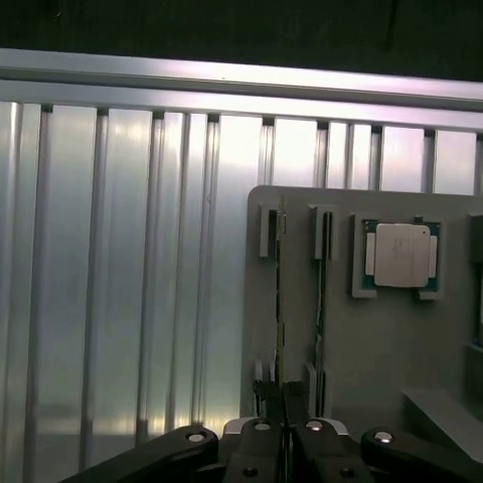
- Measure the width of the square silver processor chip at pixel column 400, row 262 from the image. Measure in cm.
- around 4 cm
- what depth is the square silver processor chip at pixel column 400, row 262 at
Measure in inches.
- around 11 in
